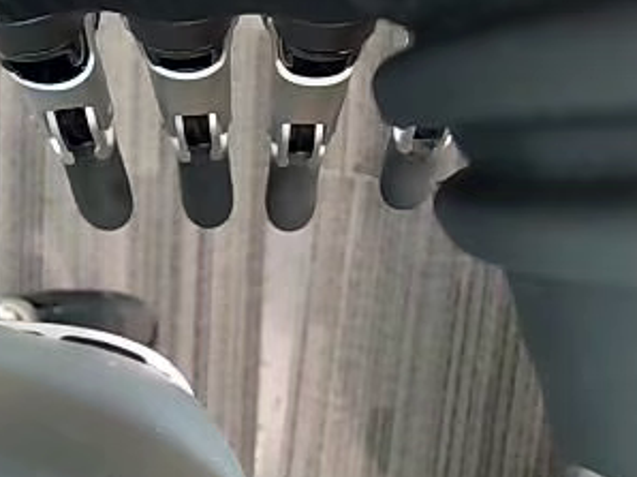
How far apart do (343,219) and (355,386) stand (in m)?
0.15

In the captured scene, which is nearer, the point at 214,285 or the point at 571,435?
the point at 571,435

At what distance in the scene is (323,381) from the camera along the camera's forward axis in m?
0.58

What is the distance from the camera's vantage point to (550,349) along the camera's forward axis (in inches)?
2.44

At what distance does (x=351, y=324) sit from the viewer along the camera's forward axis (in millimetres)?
586

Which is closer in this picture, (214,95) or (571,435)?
(571,435)

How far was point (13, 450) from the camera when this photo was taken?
0.392 feet

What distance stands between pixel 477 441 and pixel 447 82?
0.60m

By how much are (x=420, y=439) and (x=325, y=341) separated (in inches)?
5.18

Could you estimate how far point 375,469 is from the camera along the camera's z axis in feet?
1.92

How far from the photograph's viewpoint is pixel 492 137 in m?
0.06

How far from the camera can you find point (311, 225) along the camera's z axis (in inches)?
22.87

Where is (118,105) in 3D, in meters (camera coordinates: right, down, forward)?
(-0.166, -0.108, 0.546)

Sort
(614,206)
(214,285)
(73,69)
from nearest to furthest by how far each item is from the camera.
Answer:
1. (614,206)
2. (73,69)
3. (214,285)

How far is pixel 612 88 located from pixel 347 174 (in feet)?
1.78

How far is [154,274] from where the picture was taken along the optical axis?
546 mm

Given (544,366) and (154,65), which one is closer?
(544,366)

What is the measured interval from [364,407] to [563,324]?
21.54 inches

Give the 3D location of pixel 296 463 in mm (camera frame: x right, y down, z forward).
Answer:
(-20, 204, 568)

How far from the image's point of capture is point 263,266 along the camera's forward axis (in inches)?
22.38

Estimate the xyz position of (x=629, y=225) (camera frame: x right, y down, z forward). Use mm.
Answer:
(23, -1, 52)

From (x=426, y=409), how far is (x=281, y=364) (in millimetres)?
146

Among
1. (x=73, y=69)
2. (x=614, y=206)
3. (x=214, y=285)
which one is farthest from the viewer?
(x=214, y=285)
